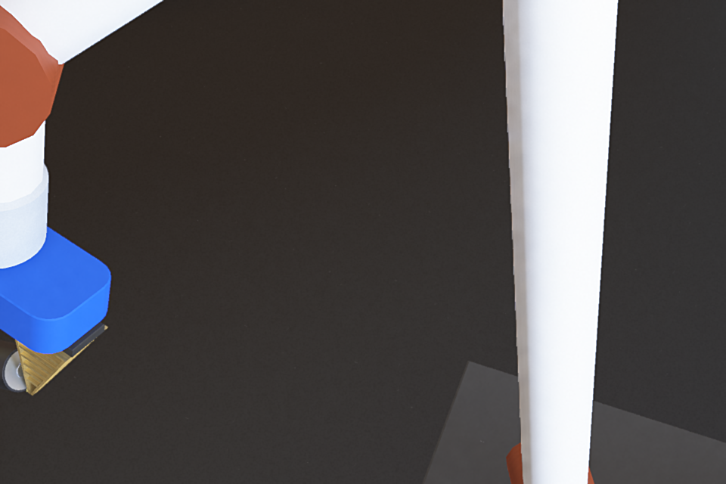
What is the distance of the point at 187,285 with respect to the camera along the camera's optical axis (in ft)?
6.543

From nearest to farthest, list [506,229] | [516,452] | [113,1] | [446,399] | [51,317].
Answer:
[113,1] → [51,317] → [516,452] → [446,399] → [506,229]

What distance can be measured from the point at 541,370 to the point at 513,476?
182 mm

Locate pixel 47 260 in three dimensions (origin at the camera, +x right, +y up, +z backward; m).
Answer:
(-0.157, -0.009, -0.427)

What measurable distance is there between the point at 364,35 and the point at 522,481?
2.335 metres

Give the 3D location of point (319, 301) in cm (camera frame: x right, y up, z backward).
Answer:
(-10.0, -13.7, -197.6)

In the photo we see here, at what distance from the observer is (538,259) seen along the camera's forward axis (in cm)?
45.0

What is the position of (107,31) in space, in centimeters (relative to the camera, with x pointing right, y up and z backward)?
(-10.1, 8.3, -34.0)

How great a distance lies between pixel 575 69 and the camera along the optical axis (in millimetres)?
362

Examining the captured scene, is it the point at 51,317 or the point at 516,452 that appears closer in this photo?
the point at 51,317

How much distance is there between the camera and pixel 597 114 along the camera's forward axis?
0.385m

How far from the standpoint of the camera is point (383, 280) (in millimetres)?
2032

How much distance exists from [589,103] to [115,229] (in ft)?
6.172

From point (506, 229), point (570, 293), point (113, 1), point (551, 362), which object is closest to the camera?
point (113, 1)

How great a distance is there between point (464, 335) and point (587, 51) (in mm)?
1594

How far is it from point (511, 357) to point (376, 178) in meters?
0.659

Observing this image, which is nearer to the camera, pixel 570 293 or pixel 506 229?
pixel 570 293

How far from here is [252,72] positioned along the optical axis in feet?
8.657

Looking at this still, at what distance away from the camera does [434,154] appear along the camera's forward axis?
2382 millimetres

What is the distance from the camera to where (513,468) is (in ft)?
2.198

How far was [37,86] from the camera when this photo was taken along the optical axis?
334mm

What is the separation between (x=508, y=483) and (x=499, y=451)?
34mm
